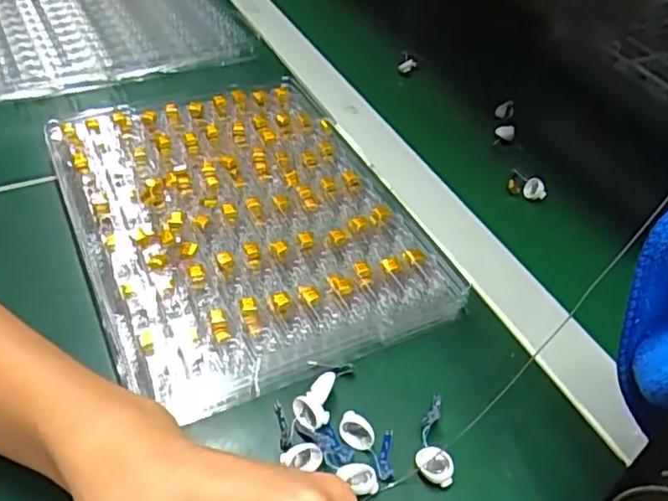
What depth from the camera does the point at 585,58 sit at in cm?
66.2

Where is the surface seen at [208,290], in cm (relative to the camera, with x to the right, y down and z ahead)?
(-7.1, 2.2, 34.9)

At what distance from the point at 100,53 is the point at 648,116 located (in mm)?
489

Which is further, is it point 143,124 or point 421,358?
point 143,124

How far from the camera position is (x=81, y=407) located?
240mm

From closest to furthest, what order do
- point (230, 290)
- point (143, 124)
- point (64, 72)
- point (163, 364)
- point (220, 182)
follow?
point (163, 364), point (230, 290), point (220, 182), point (143, 124), point (64, 72)

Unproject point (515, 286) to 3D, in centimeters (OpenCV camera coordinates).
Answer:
(11.5, 2.3, 39.6)

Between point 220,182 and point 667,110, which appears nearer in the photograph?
point 220,182

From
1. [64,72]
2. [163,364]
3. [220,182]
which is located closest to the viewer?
[163,364]

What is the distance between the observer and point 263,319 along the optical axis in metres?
0.337

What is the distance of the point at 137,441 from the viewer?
0.227 meters

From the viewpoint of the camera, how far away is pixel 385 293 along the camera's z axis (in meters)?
0.358

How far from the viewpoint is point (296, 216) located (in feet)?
1.312

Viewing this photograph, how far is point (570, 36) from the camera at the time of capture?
640 mm

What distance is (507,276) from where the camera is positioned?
399mm

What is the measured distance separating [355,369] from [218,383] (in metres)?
0.074

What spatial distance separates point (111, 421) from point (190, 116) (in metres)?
0.289

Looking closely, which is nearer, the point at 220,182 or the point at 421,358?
the point at 421,358

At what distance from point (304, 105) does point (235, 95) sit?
2.12 inches

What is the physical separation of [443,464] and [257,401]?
0.319 feet

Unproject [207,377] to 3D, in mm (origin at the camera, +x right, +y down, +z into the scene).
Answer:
(-65, 65, 319)

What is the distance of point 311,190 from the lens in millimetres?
418

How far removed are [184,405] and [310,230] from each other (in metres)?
0.133
